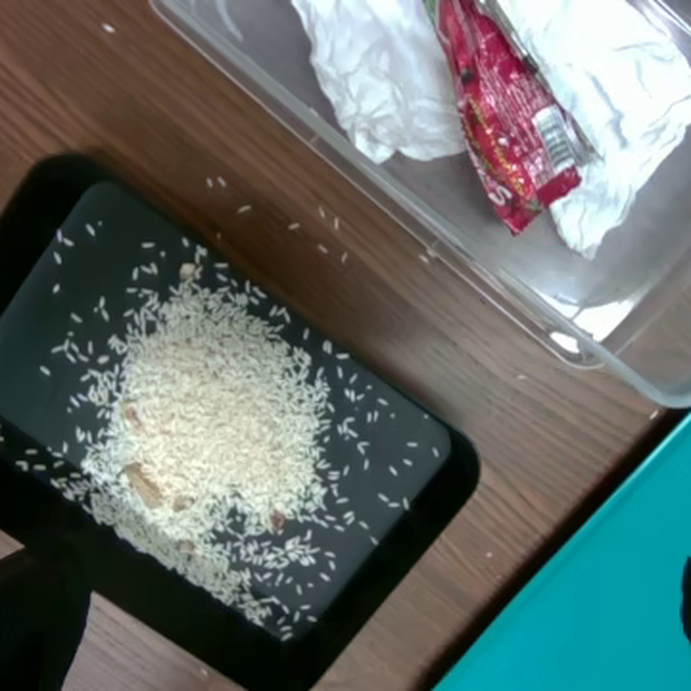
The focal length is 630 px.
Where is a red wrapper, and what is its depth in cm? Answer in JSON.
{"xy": [523, 137], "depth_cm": 31.7}
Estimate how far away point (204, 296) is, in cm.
34.5
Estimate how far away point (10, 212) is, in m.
0.313
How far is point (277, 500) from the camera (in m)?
0.363
